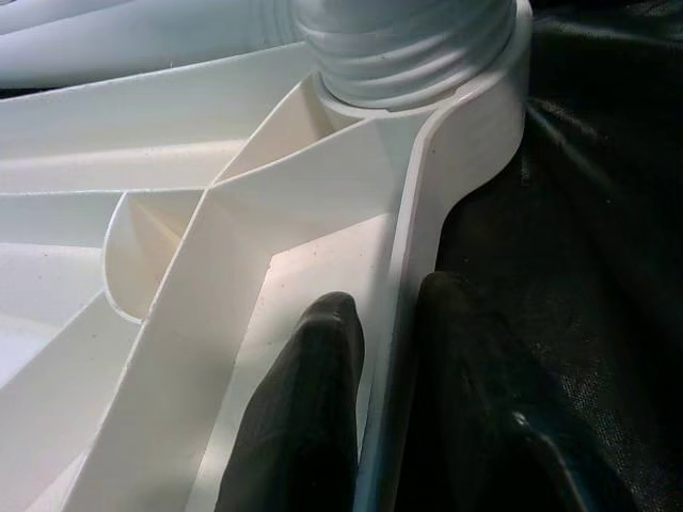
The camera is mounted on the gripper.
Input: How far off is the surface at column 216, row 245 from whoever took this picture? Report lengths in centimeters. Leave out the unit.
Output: 13.6
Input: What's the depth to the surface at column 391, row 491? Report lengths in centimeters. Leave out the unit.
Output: 8.1
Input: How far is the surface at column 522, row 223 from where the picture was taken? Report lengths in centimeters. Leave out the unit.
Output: 12.7
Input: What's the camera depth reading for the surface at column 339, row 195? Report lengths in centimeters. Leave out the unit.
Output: 13.8
